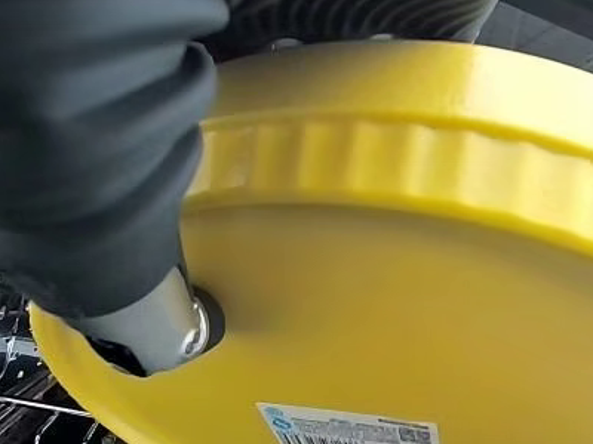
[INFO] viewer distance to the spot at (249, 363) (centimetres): 14
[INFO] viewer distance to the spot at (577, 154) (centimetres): 7
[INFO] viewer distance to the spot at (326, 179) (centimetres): 7
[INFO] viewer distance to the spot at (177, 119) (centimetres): 6
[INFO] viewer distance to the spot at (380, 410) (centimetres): 15
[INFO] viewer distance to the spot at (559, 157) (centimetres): 7
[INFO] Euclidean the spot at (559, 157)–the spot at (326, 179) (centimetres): 3
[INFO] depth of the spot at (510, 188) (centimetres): 7
